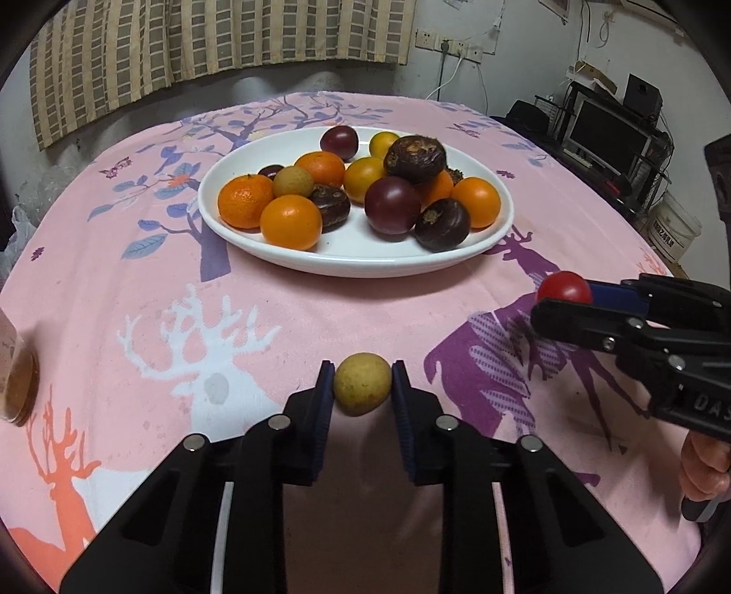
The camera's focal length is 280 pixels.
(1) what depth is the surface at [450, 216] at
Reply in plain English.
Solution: Somewhere near 16.1 cm.
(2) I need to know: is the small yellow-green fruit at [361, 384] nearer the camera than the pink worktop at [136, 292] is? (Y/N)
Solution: Y
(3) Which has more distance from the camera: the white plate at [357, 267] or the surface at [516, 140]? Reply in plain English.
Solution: Looks like the surface at [516, 140].
